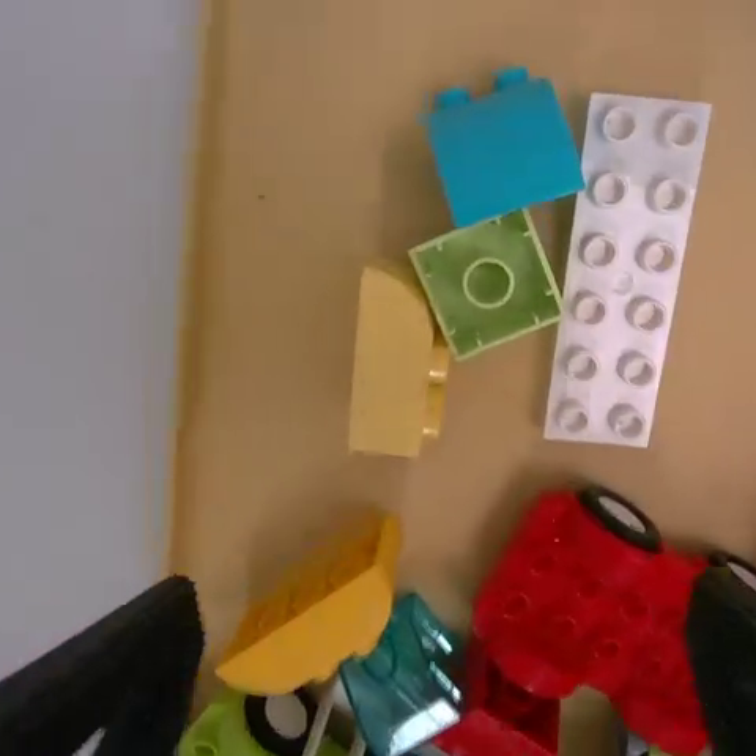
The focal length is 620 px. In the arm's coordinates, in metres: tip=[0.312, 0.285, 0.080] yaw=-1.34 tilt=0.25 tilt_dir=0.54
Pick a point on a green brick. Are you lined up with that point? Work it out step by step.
Green brick: at (485, 276)
Spot straight below the gripper: (470, 421)
Offset right in the picture: about 0.005 m
Offset up in the picture: about 0.047 m
Picture right, in the arm's axes = (cos(yaw), sin(yaw)) = (cos(-1.34), sin(-1.34)) = (0.229, -0.973)
Picture up, in the arm's axes = (-sin(yaw), cos(yaw)) = (0.973, 0.229)
Move = offset right * picture right + offset up * picture up = 0.005 * (0.229, -0.973) + 0.047 * (0.973, 0.229) = (0.047, 0.006) m
Target = tip + move = (0.312, 0.285) + (0.047, 0.006) = (0.359, 0.291) m
Length of the move = sqrt(0.047^2 + 0.006^2) = 0.047 m
Lined up (within 0.02 m)? 0.047 >= 0.02, so no
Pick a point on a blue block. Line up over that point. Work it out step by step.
Blue block: at (503, 145)
Spot straight below the gripper: (470, 421)
Offset right in the picture: about 0.009 m
Offset up in the picture: about 0.078 m
Picture right, in the arm's axes = (cos(yaw), sin(yaw)) = (cos(-1.34), sin(-1.34)) = (0.229, -0.973)
Picture up, in the arm's axes = (-sin(yaw), cos(yaw)) = (0.973, 0.229)
Move = offset right * picture right + offset up * picture up = 0.009 * (0.229, -0.973) + 0.078 * (0.973, 0.229) = (0.078, 0.009) m
Target = tip + move = (0.312, 0.285) + (0.078, 0.009) = (0.390, 0.294) m
Length of the move = sqrt(0.078^2 + 0.009^2) = 0.079 m
Lined up before moving (within 0.02 m)? 0.079 >= 0.02, so no
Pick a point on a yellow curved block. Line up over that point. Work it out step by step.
Yellow curved block: at (325, 615)
Spot straight below the gripper: (470, 421)
Offset right in the picture: about -0.042 m
Offset up in the picture: about -0.054 m
Picture right, in the arm's axes = (cos(yaw), sin(yaw)) = (cos(-1.34), sin(-1.34)) = (0.229, -0.973)
Picture up, in the arm's axes = (-sin(yaw), cos(yaw)) = (0.973, 0.229)
Move = offset right * picture right + offset up * picture up = -0.042 * (0.229, -0.973) + (-0.054) * (0.973, 0.229) = (-0.062, 0.028) m
Target = tip + move = (0.312, 0.285) + (-0.062, 0.028) = (0.250, 0.313) m
Length of the move = sqrt((-0.062)^2 + 0.028^2) = 0.068 m
Lined up before moving (within 0.02 m)? 0.068 >= 0.02, so no
